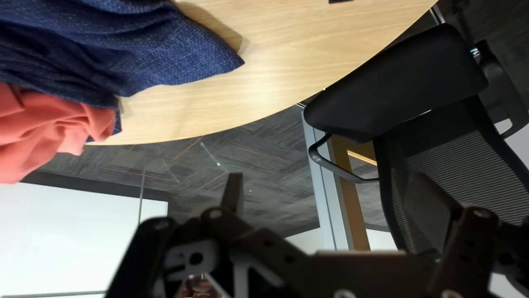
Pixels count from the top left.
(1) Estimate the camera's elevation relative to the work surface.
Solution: 284 mm
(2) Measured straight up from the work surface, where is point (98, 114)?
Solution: 72 mm
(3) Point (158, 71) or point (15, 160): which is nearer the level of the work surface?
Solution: point (158, 71)
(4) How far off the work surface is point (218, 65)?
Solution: 24 mm
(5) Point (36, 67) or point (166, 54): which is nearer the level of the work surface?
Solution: point (166, 54)
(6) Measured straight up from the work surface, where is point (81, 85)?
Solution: 53 mm
